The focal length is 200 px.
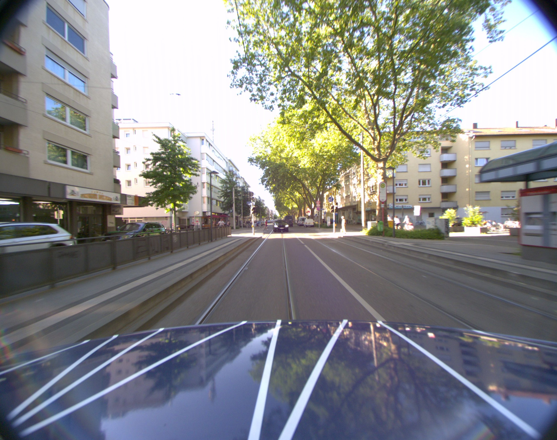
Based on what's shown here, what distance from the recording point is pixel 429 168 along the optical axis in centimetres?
3437

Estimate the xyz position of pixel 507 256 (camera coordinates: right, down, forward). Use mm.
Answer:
(8335, 1244, 7153)

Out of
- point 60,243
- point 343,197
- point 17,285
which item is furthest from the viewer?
point 343,197

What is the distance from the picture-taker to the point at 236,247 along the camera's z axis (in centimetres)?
1010

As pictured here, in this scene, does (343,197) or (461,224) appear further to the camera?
(343,197)

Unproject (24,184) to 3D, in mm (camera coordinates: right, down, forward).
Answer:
(-11694, -1750, 8960)

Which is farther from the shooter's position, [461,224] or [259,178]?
[259,178]

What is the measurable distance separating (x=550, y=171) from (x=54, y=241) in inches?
591

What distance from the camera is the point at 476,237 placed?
14557 millimetres

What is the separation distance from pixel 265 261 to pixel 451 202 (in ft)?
136

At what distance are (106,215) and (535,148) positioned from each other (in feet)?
191

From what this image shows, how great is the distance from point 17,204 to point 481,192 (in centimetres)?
5308

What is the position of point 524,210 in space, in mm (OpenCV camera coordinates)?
(6733, -326, 5372)

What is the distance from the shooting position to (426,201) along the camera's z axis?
34.5m

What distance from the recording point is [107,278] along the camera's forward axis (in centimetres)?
507

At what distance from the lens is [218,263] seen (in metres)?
6.69

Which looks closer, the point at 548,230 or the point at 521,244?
the point at 548,230

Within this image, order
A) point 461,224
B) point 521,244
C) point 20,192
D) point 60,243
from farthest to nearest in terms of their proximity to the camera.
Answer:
point 461,224
point 20,192
point 60,243
point 521,244

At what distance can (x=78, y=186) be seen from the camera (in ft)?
42.7

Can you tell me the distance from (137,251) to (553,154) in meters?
11.1

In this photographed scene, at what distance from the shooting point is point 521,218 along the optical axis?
543cm

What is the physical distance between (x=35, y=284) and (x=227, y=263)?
4458 mm

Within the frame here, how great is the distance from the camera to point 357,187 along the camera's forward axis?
47.5 meters
